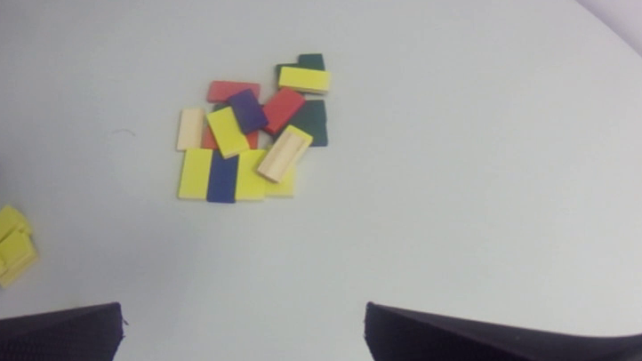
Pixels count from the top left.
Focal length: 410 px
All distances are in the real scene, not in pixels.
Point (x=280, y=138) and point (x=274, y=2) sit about 18 centimetres from each other.
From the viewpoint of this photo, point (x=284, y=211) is 29 centimetres away.
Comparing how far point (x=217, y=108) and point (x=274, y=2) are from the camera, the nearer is point (x=217, y=108).
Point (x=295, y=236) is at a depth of 28 centimetres.
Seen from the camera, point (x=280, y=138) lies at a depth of 30 centimetres.
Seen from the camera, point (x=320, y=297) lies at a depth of 27 centimetres.
